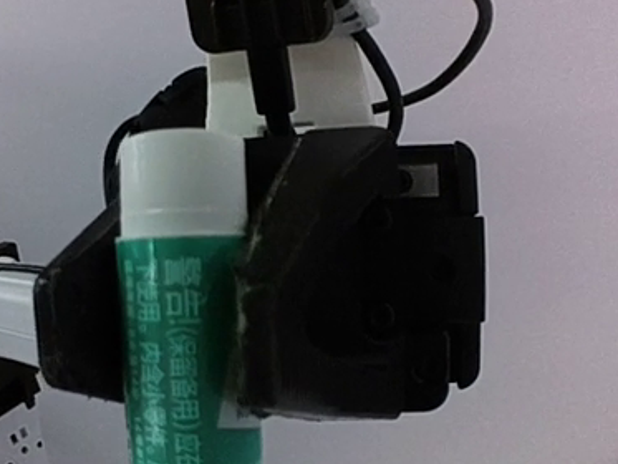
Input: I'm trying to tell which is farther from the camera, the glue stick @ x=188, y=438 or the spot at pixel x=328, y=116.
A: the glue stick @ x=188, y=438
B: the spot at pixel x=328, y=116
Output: B
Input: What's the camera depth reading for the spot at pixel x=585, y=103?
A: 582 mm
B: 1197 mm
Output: A
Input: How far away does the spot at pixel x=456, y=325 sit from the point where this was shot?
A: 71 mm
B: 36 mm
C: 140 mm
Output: C
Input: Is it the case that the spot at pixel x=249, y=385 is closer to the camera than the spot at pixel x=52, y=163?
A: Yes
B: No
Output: A
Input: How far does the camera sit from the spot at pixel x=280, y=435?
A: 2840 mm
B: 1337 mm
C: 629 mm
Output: C
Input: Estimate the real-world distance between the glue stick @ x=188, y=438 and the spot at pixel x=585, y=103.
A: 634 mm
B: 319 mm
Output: A
